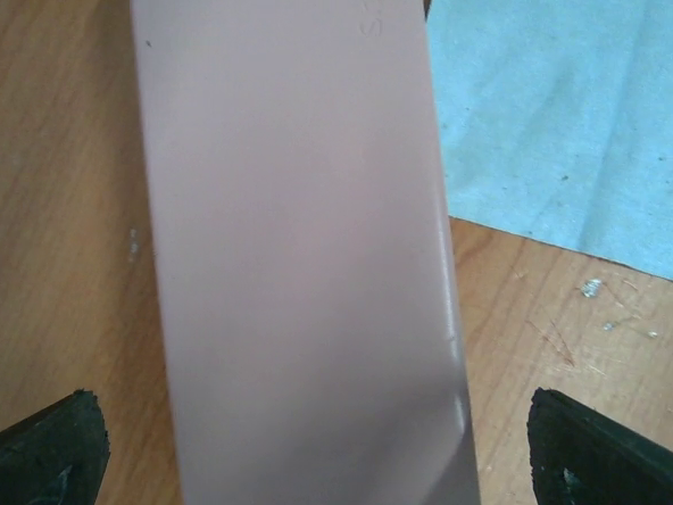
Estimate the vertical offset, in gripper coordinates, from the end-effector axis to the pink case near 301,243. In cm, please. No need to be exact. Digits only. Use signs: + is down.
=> -3
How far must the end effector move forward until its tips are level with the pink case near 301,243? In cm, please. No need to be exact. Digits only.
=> 2
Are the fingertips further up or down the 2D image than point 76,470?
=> up
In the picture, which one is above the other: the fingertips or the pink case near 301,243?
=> the pink case near 301,243
